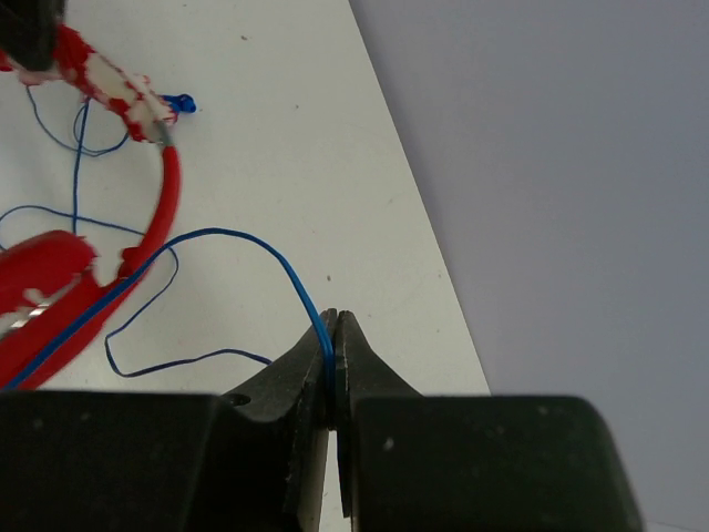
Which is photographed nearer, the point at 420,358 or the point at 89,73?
the point at 89,73

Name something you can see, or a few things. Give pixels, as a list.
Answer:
- thin blue cable [230,233]

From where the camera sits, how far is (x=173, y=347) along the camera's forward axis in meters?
0.372

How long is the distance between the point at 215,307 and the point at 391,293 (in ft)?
0.781

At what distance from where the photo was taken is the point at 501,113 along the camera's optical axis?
1.734 feet

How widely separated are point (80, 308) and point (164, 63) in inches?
12.56

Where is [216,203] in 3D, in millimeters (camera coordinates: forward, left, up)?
(423, 135, 68)

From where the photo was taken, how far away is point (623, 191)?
468 mm

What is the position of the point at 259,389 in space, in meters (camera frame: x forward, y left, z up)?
(0.081, 0.018, -0.022)

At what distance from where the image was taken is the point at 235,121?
45.4 cm

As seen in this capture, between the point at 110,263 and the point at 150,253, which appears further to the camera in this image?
the point at 110,263

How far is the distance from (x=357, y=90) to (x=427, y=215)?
0.660 ft

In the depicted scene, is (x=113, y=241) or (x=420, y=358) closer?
(x=113, y=241)

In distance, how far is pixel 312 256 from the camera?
1.605 feet

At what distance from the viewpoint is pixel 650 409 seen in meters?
0.523

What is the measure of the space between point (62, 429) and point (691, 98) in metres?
0.536

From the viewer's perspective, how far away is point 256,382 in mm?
86

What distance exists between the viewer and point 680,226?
0.444 m
